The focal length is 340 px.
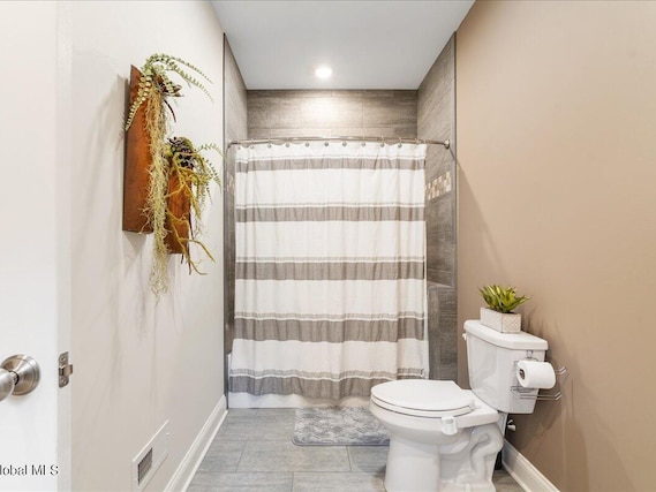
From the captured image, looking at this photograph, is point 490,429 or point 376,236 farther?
point 376,236

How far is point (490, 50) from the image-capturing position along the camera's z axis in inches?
75.4

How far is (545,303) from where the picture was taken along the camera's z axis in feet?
4.94

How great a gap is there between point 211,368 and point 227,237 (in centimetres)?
85

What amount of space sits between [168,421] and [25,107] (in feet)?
4.09

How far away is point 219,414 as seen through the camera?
6.94ft

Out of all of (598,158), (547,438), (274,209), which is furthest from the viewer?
(274,209)

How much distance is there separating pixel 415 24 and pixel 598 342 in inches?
82.4

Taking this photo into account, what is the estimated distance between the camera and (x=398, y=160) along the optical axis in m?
2.32

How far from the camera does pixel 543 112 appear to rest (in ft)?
4.92

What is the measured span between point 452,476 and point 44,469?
1603mm

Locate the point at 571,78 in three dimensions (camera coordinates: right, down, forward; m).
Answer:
(0.94, -0.65, 1.35)

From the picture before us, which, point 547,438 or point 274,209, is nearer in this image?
point 547,438

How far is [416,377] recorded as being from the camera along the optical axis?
2.34 metres

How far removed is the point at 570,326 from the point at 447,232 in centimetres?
112

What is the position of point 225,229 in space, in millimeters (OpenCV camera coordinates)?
(-697, -108, 2244)

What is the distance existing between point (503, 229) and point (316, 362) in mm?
1423

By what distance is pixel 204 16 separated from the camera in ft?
6.06

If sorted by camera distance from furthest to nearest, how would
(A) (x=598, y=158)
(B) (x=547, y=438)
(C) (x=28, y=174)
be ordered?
(B) (x=547, y=438) → (A) (x=598, y=158) → (C) (x=28, y=174)

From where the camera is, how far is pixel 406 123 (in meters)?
3.07

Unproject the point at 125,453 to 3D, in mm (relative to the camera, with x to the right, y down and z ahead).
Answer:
(-644, 657, 1038)

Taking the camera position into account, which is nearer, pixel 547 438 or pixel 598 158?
pixel 598 158

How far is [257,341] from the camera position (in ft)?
7.59
